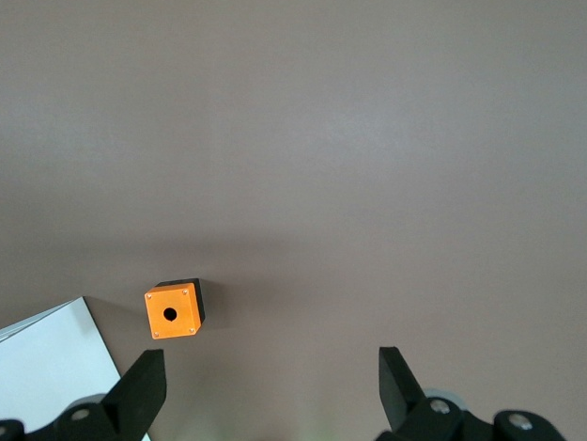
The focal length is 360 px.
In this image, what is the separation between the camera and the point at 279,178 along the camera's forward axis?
0.614 meters

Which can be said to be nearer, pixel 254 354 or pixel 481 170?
pixel 481 170

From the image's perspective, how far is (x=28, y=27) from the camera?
59.1 centimetres

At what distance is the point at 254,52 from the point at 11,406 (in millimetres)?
590

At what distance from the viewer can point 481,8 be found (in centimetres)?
57.0

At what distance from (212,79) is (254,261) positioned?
0.312 metres

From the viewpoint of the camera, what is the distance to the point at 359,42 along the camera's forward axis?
1.908 ft

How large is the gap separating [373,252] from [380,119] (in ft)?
0.731

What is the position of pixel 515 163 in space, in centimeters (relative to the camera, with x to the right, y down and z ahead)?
(37.0, -9.6, 60.0)

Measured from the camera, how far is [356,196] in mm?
615

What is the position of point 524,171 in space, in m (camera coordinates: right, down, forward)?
(0.387, -0.082, 0.601)

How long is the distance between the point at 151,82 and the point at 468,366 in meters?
0.739

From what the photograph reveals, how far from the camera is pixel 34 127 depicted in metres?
0.611

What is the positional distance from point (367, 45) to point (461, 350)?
0.550 m

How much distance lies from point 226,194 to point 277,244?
4.77 inches

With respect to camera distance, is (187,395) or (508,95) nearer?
(508,95)

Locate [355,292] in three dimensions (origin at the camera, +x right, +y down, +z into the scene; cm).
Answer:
(10.9, 12.7, 63.7)

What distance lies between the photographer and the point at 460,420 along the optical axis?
0.100 m

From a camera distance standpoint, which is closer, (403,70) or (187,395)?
(403,70)

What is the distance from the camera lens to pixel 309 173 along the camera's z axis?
611 mm

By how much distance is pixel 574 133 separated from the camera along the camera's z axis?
0.591m
